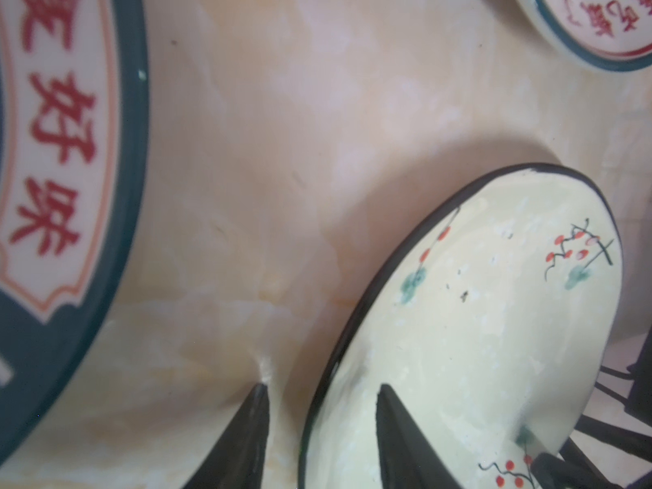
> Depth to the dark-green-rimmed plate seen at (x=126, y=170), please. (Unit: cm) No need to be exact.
Estimated at 5 cm.
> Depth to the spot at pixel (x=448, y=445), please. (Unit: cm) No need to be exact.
Estimated at 14 cm.
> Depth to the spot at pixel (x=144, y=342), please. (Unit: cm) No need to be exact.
Estimated at 8 cm.
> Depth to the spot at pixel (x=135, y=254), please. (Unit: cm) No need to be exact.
Estimated at 7 cm.
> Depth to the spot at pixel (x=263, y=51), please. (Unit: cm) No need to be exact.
Estimated at 7 cm.
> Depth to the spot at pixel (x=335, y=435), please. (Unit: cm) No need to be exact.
Estimated at 11 cm.
